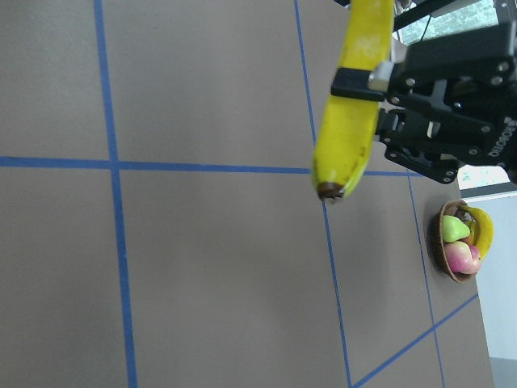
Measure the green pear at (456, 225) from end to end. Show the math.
Physical span ≈ 5.9 cm
Opposite edges: (456, 217), (456, 240)
Apparent span = 240 − 217 = 23 px
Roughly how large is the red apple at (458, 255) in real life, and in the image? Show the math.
Physical span ≈ 7.8 cm
Opposite edges: (455, 242), (462, 271)
Apparent span = √((462 − 455)² + (271 − 242)²) = 30 px
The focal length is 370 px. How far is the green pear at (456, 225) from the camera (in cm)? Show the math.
Depth = focal length × physical span / apparent span = 370 × 5.9 / 23 = 94.9 cm
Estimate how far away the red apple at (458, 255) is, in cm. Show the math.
Depth = focal length × physical span / apparent span = 370 × 7.8 / 30 = 96.2 cm
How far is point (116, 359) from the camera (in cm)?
39.0
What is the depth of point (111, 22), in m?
0.446
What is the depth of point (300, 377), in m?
0.577
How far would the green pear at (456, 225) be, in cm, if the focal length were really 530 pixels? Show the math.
Depth = focal length × physical span / apparent span = 530 × 5.9 / 23 = 136.0 cm
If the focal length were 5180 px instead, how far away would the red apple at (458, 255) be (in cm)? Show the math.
Depth = focal length × physical span / apparent span = 5180 × 7.8 / 30 = 1346.8 cm
